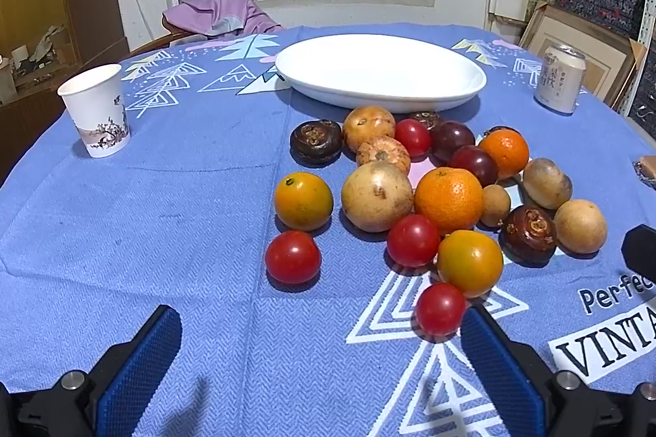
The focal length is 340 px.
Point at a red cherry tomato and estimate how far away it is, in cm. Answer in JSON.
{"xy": [292, 258], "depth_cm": 18.0}
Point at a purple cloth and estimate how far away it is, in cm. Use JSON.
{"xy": [231, 15], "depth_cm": 99.5}
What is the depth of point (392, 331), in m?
0.171
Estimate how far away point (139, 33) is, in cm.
120.5
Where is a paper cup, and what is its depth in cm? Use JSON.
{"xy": [93, 95], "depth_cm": 25.9}
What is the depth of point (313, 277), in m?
0.197
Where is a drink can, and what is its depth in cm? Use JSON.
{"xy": [563, 70], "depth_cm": 33.3}
